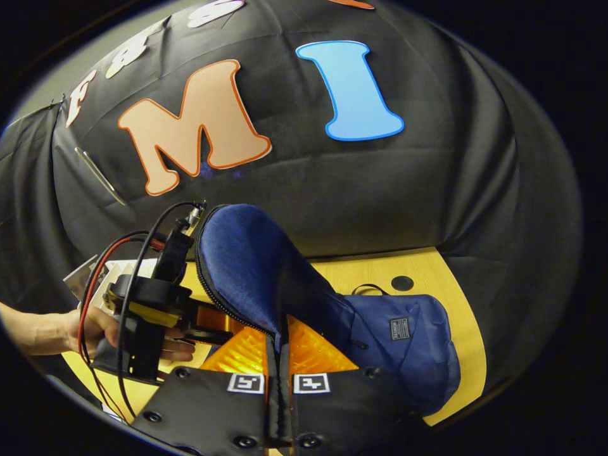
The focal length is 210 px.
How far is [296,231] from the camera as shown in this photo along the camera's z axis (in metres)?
0.50

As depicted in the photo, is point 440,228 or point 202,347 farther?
point 440,228

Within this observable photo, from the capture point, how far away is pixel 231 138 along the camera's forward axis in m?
0.36

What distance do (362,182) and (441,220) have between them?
26.0 cm

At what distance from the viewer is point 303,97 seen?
0.31 m

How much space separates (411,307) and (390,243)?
0.24m

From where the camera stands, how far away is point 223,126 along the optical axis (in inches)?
13.62

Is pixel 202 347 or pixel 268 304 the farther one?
pixel 202 347

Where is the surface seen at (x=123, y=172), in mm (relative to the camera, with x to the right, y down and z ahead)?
(-544, -203, 408)

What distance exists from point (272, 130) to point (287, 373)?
413mm

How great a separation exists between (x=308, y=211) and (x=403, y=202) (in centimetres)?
22.6

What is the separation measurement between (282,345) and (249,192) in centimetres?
39.8

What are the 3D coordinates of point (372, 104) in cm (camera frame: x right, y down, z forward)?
(14.3, -27.5, 31.0)

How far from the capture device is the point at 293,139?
0.36 m

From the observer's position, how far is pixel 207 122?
33.8 centimetres

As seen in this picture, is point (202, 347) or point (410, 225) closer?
point (202, 347)

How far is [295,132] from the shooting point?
1.164ft

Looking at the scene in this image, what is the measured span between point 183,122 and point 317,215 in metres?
0.40

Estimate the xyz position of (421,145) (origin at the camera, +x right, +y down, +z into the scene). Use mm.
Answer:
(258, -199, 348)

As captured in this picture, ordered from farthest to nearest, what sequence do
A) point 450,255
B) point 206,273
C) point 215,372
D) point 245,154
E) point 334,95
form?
point 450,255
point 245,154
point 334,95
point 206,273
point 215,372

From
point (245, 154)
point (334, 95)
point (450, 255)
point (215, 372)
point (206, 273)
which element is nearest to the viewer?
point (215, 372)

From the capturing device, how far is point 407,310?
296mm

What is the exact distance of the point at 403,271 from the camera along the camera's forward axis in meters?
0.46
